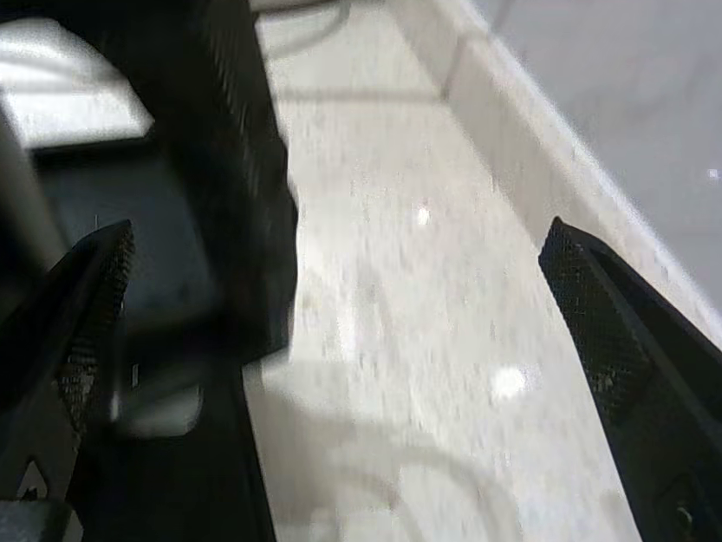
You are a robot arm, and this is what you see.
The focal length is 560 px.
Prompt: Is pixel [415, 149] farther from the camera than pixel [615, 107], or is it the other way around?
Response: Pixel [415, 149].

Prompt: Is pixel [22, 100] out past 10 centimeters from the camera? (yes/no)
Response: Yes.

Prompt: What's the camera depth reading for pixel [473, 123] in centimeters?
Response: 32.4 centimeters.

